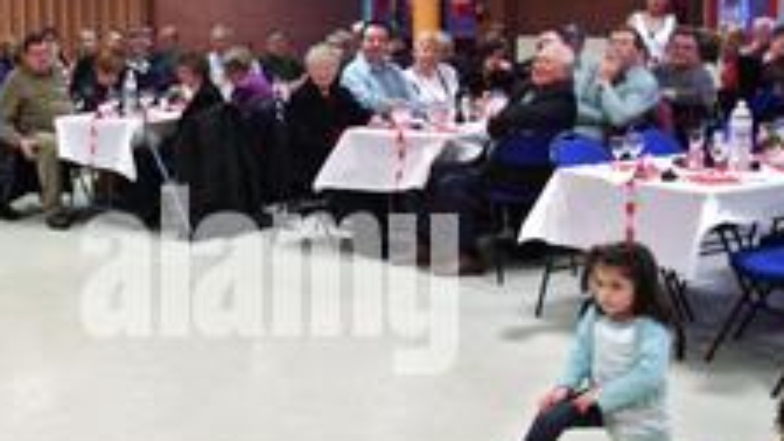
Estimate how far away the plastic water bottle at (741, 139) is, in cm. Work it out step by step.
Endpoints: (740, 100), (739, 170)
True span: about 27.5 cm
Span in pixels = sqrt((740 - 739)^2 + (170 - 100)^2) = 70 px
Focal length: about 1480 px
Distance = focal length * true span / span in pixels = 1480 * 27.5 / 70 = 581.4 cm
